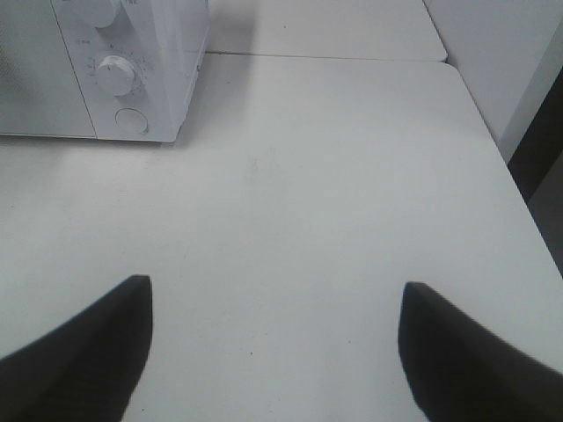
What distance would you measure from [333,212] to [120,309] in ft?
1.304

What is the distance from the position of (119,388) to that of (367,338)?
12.59 inches

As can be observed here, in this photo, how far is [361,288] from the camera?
16.43 inches

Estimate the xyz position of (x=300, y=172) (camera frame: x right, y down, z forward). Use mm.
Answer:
(22, -25, 520)

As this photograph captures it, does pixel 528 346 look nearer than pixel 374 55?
Yes

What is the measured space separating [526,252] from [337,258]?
0.639 feet

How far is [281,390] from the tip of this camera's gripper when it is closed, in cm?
26.4

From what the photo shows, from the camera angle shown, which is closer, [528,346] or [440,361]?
[440,361]

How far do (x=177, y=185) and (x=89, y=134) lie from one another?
0.117 m

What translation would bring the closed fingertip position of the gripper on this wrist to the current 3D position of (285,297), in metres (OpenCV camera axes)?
(0.003, 0.065, 0.288)

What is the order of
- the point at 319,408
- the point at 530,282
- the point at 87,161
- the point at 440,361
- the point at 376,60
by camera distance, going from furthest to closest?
1. the point at 376,60
2. the point at 87,161
3. the point at 530,282
4. the point at 319,408
5. the point at 440,361

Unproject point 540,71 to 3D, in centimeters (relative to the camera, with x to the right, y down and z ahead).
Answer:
(28.7, -13.6, 49.2)

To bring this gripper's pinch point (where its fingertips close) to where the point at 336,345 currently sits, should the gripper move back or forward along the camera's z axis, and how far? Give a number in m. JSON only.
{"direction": "forward", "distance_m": 0.259}

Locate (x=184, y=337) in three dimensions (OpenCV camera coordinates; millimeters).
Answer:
(-84, 123, 380)

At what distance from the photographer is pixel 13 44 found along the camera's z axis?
427mm

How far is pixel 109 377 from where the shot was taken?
0.294ft

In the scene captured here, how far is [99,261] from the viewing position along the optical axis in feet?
1.407

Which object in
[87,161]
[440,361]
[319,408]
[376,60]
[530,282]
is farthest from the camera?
[376,60]

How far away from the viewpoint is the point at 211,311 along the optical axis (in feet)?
1.300

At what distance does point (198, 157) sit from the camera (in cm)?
52.9

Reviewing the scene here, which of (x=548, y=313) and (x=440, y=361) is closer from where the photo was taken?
(x=440, y=361)

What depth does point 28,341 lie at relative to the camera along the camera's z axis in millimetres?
374

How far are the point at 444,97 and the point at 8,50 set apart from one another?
541 mm

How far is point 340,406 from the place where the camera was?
1.133ft

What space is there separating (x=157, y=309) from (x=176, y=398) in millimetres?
82

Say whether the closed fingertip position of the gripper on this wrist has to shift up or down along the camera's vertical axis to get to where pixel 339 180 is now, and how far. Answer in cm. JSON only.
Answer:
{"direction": "up", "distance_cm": 4.7}

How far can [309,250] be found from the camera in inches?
17.55
